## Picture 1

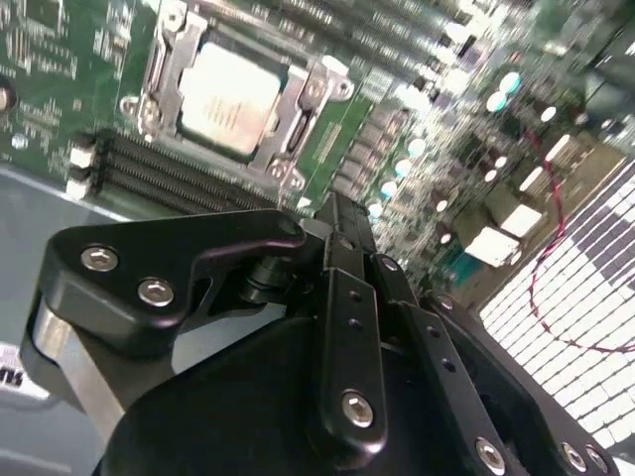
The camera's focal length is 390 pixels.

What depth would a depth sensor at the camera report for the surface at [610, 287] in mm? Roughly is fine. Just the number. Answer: 179
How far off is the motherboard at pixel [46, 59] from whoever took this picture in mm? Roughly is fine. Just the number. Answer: 192
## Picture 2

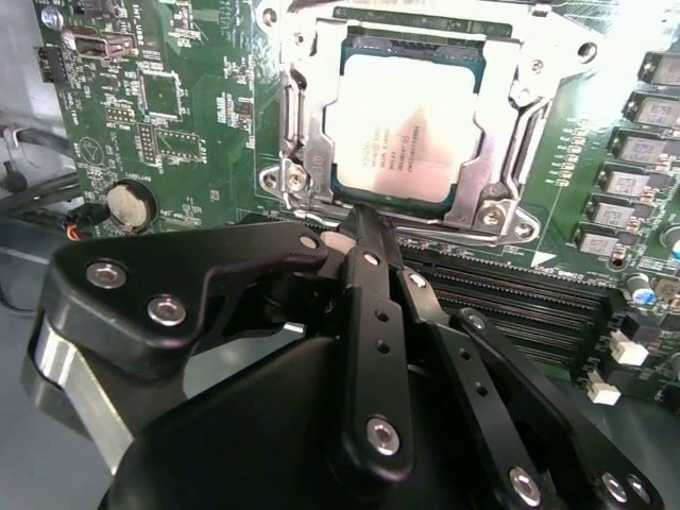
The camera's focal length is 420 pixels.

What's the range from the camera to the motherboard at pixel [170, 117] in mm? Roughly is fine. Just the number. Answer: 164
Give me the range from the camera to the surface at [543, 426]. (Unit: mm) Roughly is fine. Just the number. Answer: 93
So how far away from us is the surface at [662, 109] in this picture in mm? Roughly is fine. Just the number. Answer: 112
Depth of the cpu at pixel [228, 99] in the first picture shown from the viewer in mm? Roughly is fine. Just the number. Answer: 190
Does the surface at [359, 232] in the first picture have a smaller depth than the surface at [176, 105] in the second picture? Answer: yes
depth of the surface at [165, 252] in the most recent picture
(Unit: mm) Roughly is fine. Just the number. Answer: 82
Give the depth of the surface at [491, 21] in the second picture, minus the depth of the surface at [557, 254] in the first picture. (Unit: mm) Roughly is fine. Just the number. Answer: -67
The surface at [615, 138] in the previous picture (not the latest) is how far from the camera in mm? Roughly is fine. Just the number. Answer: 172
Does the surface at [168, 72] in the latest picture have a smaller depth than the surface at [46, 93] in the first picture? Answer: yes
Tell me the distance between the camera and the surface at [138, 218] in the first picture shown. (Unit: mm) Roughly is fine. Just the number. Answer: 238
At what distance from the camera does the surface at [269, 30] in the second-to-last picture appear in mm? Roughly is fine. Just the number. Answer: 177
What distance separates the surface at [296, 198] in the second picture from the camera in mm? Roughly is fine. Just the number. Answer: 161
